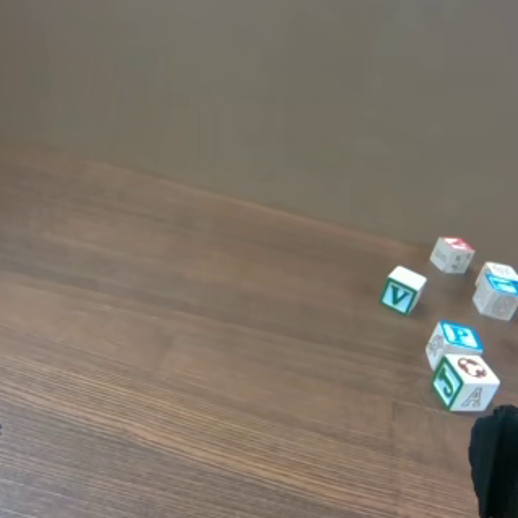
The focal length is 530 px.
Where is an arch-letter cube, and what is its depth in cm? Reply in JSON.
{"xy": [465, 382], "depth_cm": 36.6}
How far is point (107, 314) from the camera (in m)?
0.400
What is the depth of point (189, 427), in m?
0.320
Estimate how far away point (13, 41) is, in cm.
60.8
